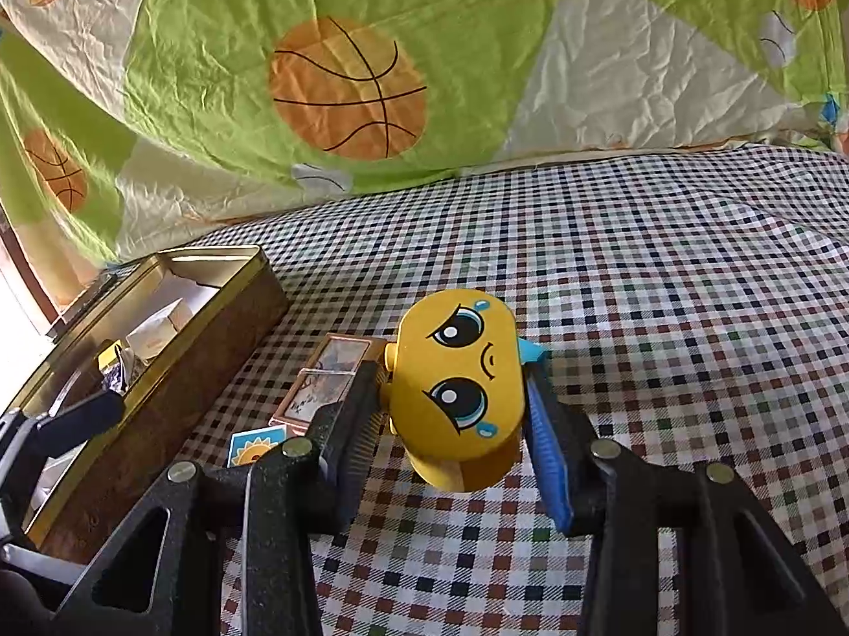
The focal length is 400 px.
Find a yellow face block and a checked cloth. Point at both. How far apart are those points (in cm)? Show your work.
Yellow face block: at (456, 391), depth ~ 10.7 cm
Checked cloth: at (754, 307), depth ~ 18.7 cm
Offset across the image ~ 18.2 cm
Depth offset = 18.7 - 10.7 = 8.0 cm
Straight-line distance = sqrt(offset across the image**2 + depth offset**2) = sqrt(18.2**2 + 8.0**2) = 19.9 cm
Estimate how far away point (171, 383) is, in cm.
18.9
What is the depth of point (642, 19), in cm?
29.5
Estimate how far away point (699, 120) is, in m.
0.344
